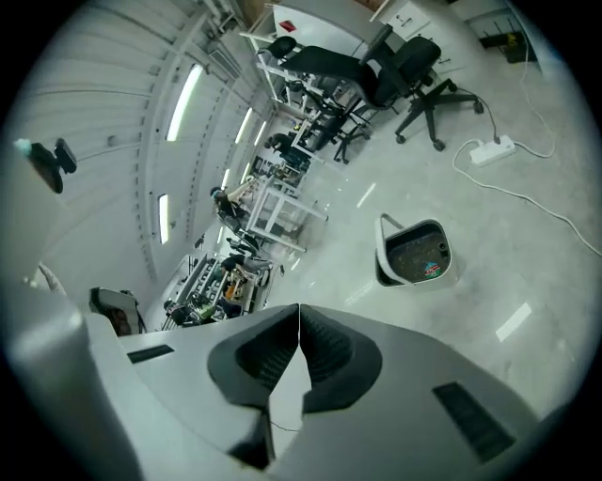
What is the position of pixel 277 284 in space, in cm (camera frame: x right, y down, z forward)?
(-41.3, 78.9, 238.7)

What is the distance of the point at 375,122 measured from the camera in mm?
1300

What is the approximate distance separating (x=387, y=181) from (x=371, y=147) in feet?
2.213

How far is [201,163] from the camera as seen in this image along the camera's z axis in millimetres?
3093

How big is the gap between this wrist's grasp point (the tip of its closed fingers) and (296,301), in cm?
149.8

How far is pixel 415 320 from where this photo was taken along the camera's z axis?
419mm

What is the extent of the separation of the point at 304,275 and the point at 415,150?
1.520m

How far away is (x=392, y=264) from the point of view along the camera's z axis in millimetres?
499

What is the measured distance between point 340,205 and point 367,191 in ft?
1.299

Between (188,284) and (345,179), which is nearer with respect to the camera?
(345,179)

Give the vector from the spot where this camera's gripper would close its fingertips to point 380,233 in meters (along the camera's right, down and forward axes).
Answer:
(0.205, -0.068, 0.221)

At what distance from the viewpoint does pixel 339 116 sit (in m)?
1.314

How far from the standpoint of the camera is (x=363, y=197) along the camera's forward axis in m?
1.104

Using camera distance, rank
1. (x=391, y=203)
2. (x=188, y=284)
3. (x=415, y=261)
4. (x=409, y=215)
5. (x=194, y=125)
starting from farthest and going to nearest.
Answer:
(x=188, y=284)
(x=194, y=125)
(x=391, y=203)
(x=409, y=215)
(x=415, y=261)

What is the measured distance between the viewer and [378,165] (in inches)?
41.10

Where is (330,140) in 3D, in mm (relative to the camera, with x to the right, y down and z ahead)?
(379, -1290, 1601)

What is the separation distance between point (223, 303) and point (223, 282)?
5.502 ft

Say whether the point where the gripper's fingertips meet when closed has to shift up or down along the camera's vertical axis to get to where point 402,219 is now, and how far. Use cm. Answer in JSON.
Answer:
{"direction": "up", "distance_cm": 16.3}

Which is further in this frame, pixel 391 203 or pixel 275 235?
pixel 275 235

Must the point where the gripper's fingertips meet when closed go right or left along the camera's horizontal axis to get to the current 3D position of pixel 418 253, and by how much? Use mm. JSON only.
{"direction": "right", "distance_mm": 432}

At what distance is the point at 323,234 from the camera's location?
5.118 ft

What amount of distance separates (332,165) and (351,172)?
89.7 cm

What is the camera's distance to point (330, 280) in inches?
42.53

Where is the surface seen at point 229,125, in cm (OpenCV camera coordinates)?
(-229.5, -366.0, 350.8)

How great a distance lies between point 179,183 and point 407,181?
14.326ft

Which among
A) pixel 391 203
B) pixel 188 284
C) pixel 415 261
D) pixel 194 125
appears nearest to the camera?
pixel 415 261

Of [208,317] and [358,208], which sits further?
[208,317]
